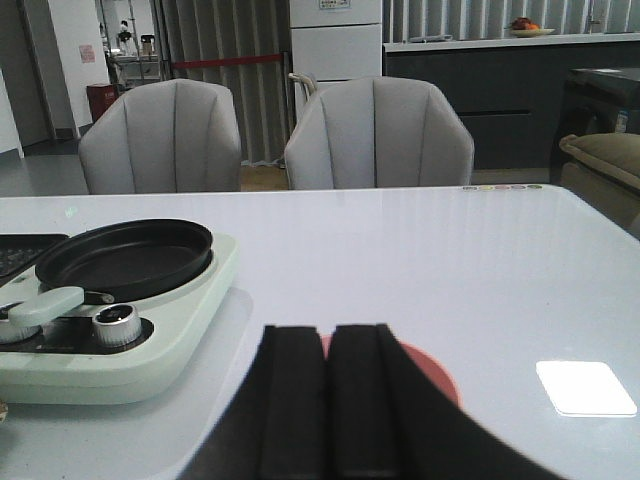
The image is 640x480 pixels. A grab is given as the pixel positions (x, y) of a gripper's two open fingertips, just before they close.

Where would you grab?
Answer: [[79, 341], [155, 322]]

